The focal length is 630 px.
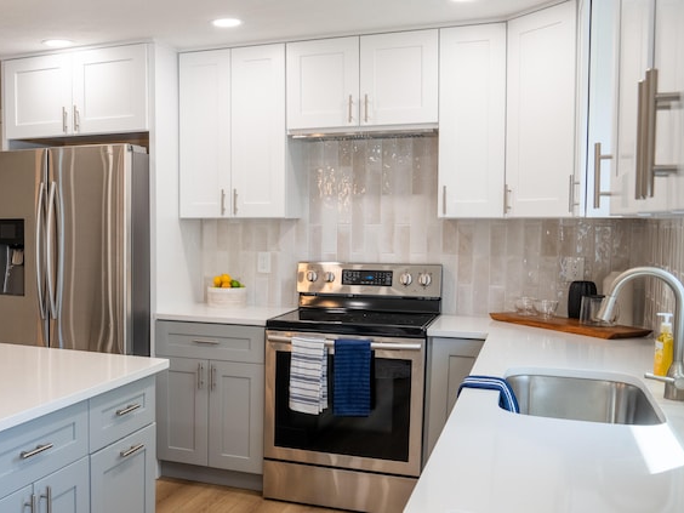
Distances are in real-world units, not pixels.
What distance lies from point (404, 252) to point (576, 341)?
43.6 inches

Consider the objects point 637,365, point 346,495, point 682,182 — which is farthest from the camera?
point 346,495

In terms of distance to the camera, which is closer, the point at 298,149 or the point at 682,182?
the point at 682,182

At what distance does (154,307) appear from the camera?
333cm

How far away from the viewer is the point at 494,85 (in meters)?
2.97

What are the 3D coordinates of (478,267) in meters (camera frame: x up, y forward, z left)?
(-0.06, 3.34, -0.72)

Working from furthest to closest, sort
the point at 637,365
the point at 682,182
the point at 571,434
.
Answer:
the point at 637,365 > the point at 571,434 > the point at 682,182

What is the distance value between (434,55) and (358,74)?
385 mm

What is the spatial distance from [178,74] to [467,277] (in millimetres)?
1928

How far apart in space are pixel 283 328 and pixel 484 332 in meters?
0.95

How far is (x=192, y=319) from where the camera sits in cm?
323

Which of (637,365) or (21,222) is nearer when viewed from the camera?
(637,365)

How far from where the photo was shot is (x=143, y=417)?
82.1 inches

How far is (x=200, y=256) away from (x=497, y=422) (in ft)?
8.63

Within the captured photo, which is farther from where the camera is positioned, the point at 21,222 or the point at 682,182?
the point at 21,222

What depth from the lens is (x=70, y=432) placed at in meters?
1.76

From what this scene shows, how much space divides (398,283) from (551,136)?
1084 millimetres

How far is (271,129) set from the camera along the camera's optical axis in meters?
3.32

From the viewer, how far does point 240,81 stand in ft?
11.0

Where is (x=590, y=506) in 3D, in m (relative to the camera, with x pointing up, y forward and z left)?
(-0.41, 1.05, -0.41)

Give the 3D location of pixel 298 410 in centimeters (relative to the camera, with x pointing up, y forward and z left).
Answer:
(-73, 298, 20)

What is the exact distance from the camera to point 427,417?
2.92 m

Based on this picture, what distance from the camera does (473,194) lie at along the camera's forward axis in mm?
3035
